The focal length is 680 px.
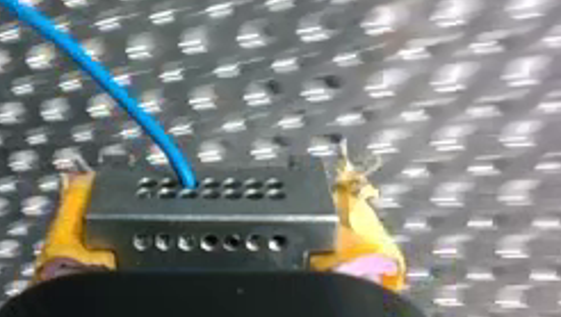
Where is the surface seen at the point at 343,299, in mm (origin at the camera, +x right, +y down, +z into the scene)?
(8, 18, 86)

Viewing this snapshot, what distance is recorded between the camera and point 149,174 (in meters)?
0.131

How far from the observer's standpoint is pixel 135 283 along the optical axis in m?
0.087

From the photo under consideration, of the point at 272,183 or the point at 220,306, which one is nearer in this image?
the point at 220,306

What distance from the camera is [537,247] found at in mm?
241

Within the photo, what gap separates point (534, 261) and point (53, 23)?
0.608 feet

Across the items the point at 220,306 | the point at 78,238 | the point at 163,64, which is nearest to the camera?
the point at 220,306

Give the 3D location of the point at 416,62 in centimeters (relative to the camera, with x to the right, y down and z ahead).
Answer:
(4.2, -3.0, 22.1)

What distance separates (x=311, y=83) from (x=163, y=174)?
10.9 centimetres

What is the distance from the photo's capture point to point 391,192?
0.242 meters

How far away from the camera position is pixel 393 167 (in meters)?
0.238

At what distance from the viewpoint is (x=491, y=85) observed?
0.724 feet

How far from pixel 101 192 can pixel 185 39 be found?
4.61 inches

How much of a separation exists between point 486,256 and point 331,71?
0.084 metres

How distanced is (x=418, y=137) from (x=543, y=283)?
0.225ft

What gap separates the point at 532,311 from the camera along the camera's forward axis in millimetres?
251

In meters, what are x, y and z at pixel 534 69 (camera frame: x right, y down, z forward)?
(0.076, -0.027, 0.216)

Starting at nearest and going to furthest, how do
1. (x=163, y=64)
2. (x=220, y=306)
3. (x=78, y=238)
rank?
(x=220, y=306) → (x=78, y=238) → (x=163, y=64)

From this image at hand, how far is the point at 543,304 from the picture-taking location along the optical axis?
24.9cm

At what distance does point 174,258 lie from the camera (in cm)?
12.4

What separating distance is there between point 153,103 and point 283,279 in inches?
6.51

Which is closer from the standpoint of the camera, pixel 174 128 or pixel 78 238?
pixel 78 238

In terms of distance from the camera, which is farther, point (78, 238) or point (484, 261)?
point (484, 261)
